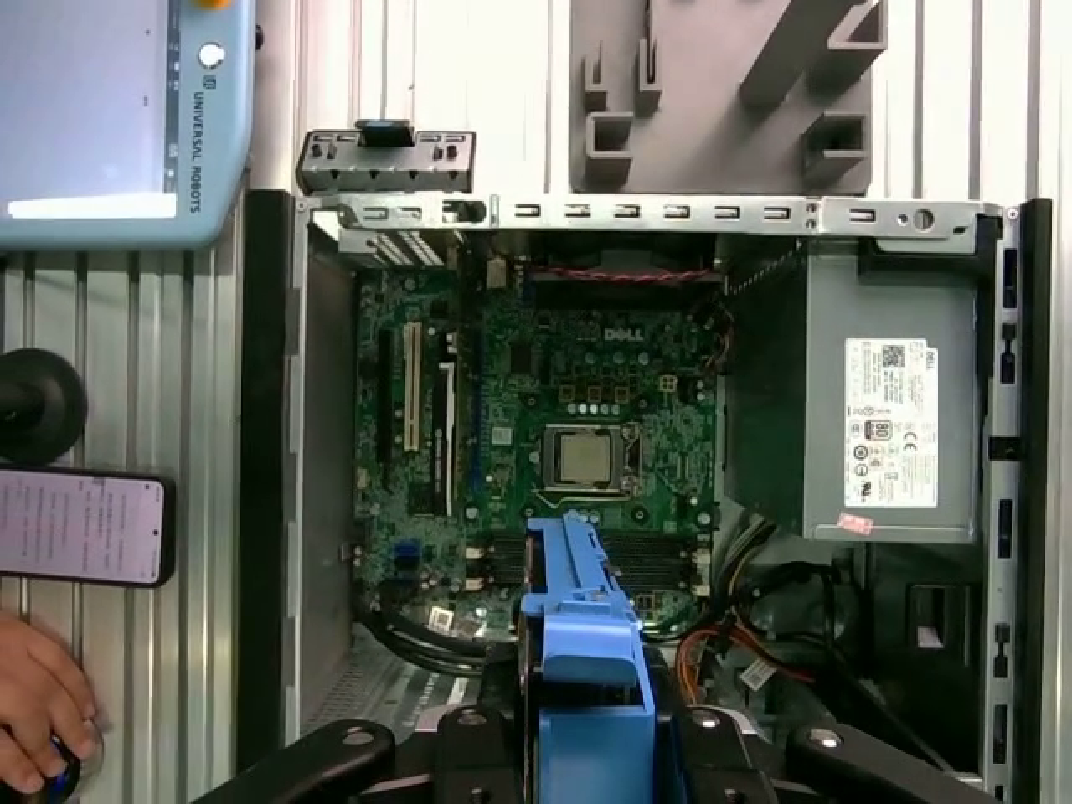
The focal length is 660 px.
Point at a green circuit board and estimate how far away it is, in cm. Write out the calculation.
Pixel: (508, 411)
Edges: (355, 452), (714, 452)
Apparent size = 714 − 355 = 359 px
Physical size ≈ 24.2 cm
Depth = focal length × physical size ÷ apparent size = 660 × 24.2 ÷ 359 = 44.5 cm
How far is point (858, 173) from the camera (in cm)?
45.1
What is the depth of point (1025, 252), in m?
0.291
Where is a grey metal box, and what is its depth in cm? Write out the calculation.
Pixel: (806, 309)
Edges: (850, 538), (858, 260)
Apparent size = √((858 − 850)² + (538 − 260)²) = 278 px
Physical size ≈ 12.8 cm
Depth = focal length × physical size ÷ apparent size = 660 × 12.8 ÷ 278 = 30.4 cm
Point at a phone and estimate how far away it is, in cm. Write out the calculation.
Pixel: (84, 526)
Edges: (82, 581), (91, 471)
Apparent size = √((91 − 82)² + (581 − 471)²) = 110 px
Physical size ≈ 7.8 cm
Depth = focal length × physical size ÷ apparent size = 660 × 7.8 ÷ 110 = 46.8 cm
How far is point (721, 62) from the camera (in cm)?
45.1
